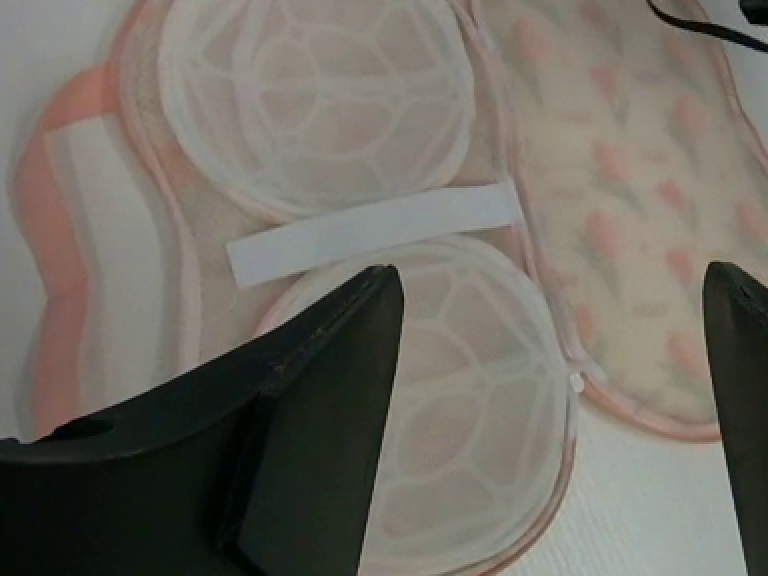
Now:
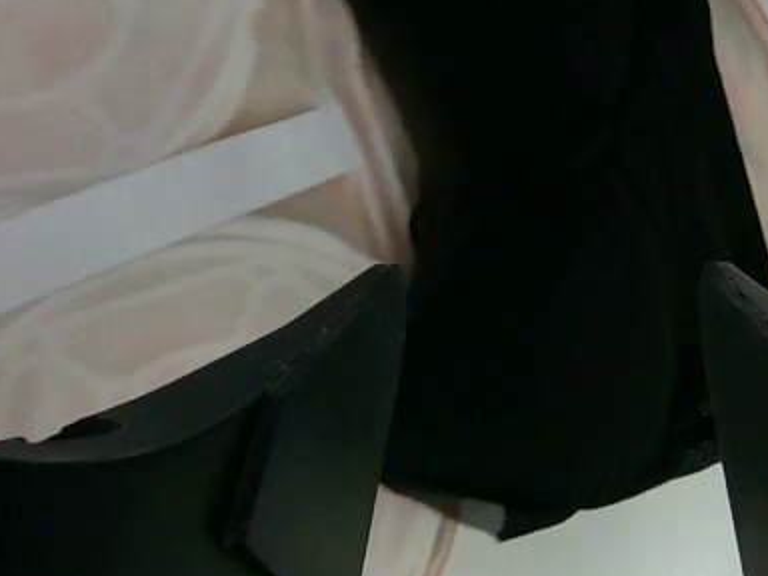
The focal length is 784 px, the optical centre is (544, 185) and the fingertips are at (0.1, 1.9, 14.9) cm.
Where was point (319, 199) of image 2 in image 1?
[496, 234]
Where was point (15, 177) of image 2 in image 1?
[328, 195]
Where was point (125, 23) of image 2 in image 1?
[394, 121]
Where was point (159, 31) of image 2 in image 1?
[414, 127]
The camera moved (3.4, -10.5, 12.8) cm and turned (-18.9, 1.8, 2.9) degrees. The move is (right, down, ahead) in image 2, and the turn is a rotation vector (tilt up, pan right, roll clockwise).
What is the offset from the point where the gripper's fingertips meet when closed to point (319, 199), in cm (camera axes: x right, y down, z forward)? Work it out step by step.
Same point in image 1: (496, 234)
Lens distortion: small
Without the rotation = (496, 234) rotated by (18.9, -1.8, -2.9) degrees = (465, -27)
Shift in y = -27 - 199 = -226 px
Pixels from centre = -27 - 185 = -212 px
Depth = (focal length × move down - pixels from centre × move ahead) / shift = (784 × (-10.5) - (-212) × 12.8) / (-226) = (-8232 - (-2713.6)) / (-226) = -5518.4 / (-226) = 24.4 cm
Right of the camera = (x - centre x) × depth / focal length = (319 - 544) × 24.4 / 784 = -7.0 cm
Down from the camera = (y - centre y) × depth / focal length = (199 - 185) × 24.4 / 784 = 0.4 cm
From the fingertips = (right, down, depth) - fingertips = (-7.0, 0.4, 24.4) - (0.1, 1.9, 14.9) = (-7.1, -1.5, 9.5) cm
Would closing now pinch that exact spot? no
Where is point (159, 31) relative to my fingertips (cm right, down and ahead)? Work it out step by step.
Same point in image 1: (414, 127)
Lens distortion: small
Without the rotation = (414, 127) rotated by (18.9, -1.8, -2.9) degrees = (366, -143)
Shift in x = 366 - 159 = 207 px
Pixels from centre = 366 - 544 = -178 px
Depth = (focal length × move right - pixels from centre × move ahead) / shift = (784 × 3.4 - (-178) × 12.8) / 207 = (2665.6 - (-2278.4)) / 207 = 4944 / 207 = 23.9 cm
Right of the camera ≈ -11.9 cm
Down from the camera ≈ -4.8 cm
From the fingertips = (right, down, depth) - fingertips = (-11.9, -4.8, 23.9) - (0.1, 1.9, 14.9) = (-12.0, -6.7, 9.0) cm
Would closing now pinch that exact spot? no
